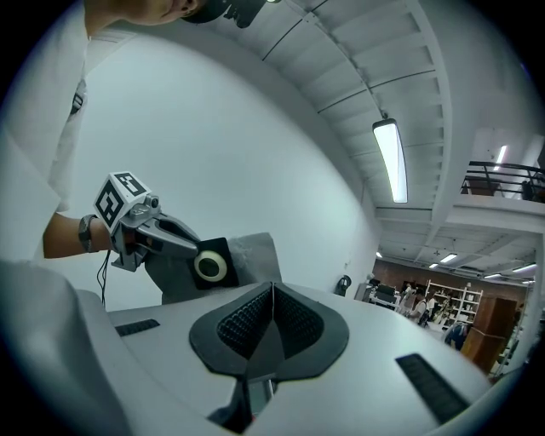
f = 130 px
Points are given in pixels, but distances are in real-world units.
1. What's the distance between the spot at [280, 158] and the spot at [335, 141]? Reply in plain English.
That's roughly 84.5 centimetres.
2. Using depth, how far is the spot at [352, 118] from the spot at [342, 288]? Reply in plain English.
It comes to 189.3 centimetres.
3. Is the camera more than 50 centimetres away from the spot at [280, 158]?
Yes.
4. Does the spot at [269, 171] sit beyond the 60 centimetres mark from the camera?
Yes.
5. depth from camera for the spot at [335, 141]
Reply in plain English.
It's roughly 120.1 centimetres from the lens.
